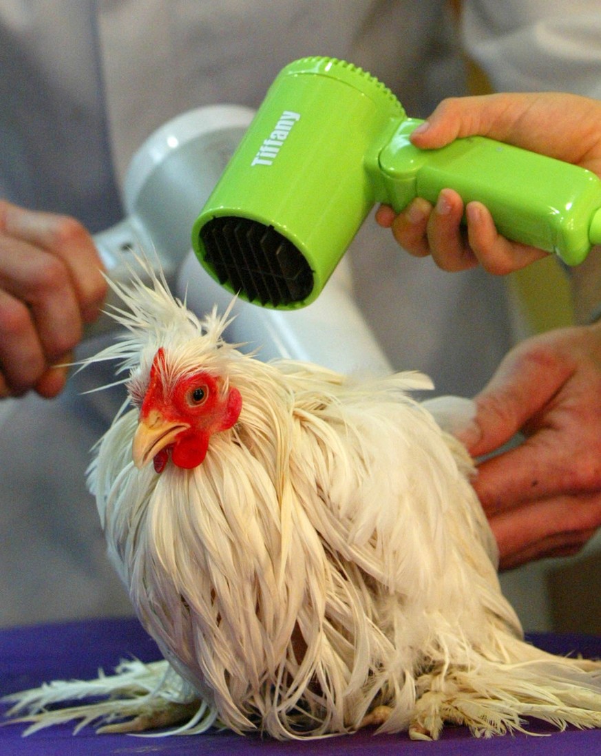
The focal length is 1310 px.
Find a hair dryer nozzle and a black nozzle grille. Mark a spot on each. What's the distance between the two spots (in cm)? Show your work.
Hair dryer nozzle: pixel (297, 184), depth: about 61.2 cm
Black nozzle grille: pixel (256, 261), depth: about 62.7 cm
Difference in the image plane: about 3.9 cm
Depth difference = 62.7 - 61.2 = 1.5 cm
Total distance = sqrt(difference in the image plane^2 + depth difference^2) = sqrt(3.9^2 + 1.5^2) = 4.2 cm
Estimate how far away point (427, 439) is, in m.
0.631
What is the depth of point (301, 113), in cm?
62.8
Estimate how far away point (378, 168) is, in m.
0.636
